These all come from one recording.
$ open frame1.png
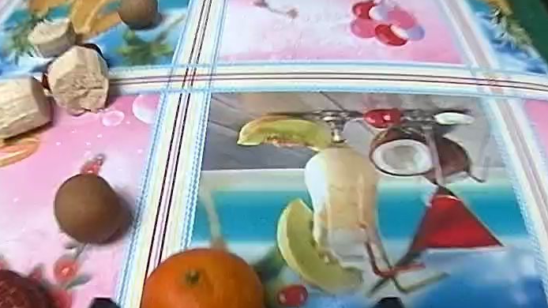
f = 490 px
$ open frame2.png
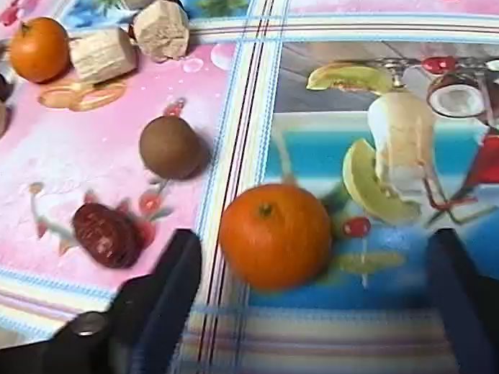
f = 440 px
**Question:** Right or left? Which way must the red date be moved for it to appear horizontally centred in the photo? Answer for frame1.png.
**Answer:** right

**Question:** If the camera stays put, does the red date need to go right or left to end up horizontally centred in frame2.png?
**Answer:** right

